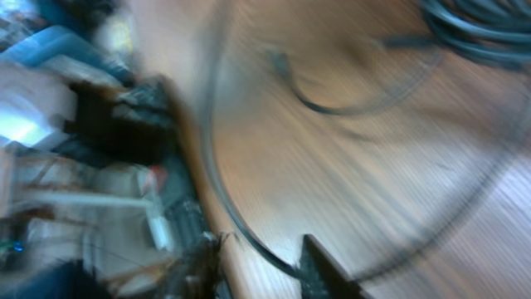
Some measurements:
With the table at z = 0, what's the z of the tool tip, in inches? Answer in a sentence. The fingertips are 6.4 in off the table.
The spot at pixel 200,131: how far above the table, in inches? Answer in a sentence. Relative to the table, the height of the spot at pixel 200,131 is 0.0 in.
